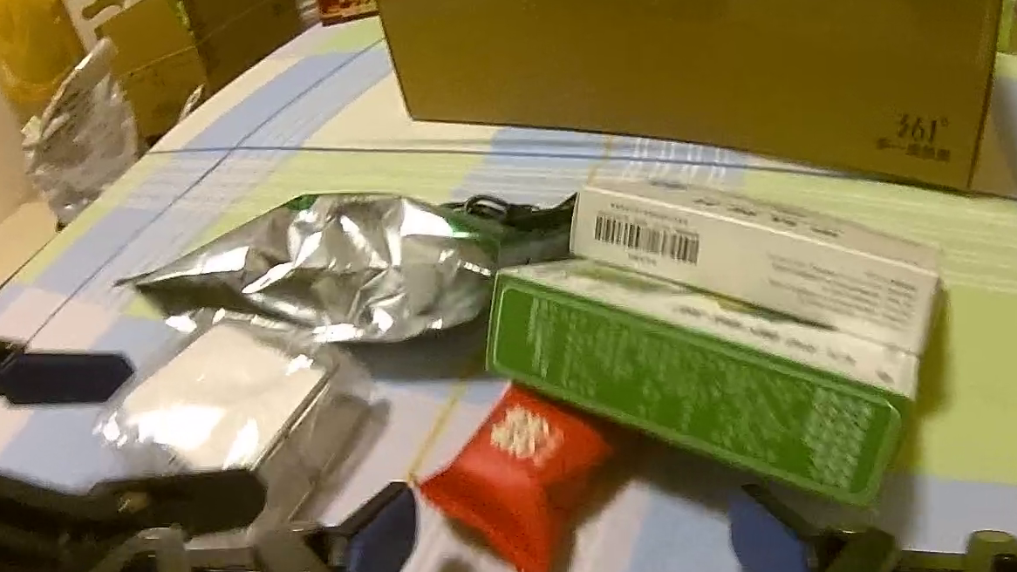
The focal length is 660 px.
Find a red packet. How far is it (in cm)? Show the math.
Position in the image: (518, 480)
Endpoints: (481, 533), (574, 413)
Size in the image = √((574 - 481)² + (533 - 413)²) = 152 px
Real size ≈ 4.1 cm
Distance = focal length × real size / size in the image = 660 × 4.1 / 152 = 17.8 cm
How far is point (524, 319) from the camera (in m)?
0.180
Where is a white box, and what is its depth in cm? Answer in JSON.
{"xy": [828, 272], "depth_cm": 17.9}
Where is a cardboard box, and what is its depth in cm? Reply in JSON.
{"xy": [808, 16], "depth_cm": 25.0}
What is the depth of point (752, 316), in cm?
17.8
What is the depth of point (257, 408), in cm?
18.4
